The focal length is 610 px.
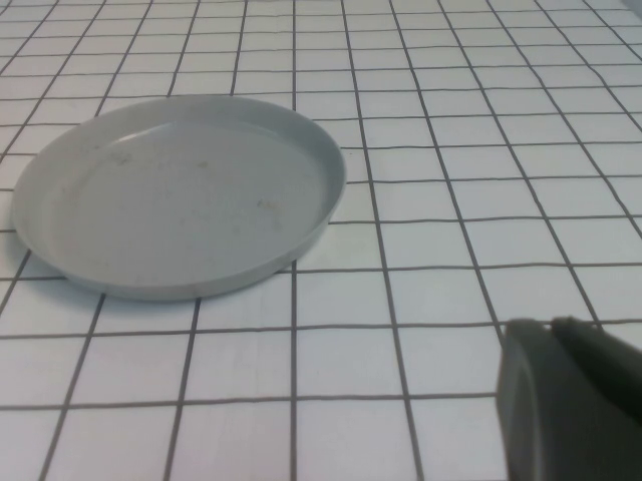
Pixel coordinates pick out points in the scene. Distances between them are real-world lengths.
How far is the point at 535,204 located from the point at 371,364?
0.534ft

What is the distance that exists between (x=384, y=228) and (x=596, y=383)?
27.0 cm

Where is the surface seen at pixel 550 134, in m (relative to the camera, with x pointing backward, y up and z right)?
(-0.435, 0.085, 0.164)

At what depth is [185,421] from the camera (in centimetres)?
26.3

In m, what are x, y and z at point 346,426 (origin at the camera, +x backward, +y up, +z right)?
(-0.259, -0.074, 0.012)

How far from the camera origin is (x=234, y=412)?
0.265m

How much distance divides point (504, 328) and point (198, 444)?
0.154m

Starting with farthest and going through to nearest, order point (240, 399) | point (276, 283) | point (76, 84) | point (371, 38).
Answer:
point (371, 38)
point (76, 84)
point (276, 283)
point (240, 399)

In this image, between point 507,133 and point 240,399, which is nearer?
point 240,399

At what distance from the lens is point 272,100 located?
0.479m

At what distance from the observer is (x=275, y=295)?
0.319m

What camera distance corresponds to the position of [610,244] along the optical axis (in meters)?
0.347

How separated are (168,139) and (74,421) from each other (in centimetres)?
22.4

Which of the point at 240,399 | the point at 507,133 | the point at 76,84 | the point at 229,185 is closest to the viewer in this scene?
the point at 240,399

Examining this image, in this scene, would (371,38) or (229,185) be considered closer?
(229,185)

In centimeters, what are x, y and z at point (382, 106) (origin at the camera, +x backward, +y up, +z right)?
(-46.9, 11.3, 4.9)

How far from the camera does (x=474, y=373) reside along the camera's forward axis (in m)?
0.280

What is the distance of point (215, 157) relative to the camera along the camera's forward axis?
0.411 metres

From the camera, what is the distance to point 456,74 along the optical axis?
509mm

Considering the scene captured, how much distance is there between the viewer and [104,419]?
264mm

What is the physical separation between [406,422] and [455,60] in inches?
14.49

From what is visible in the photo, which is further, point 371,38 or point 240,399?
point 371,38

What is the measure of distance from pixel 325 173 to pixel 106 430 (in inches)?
8.09
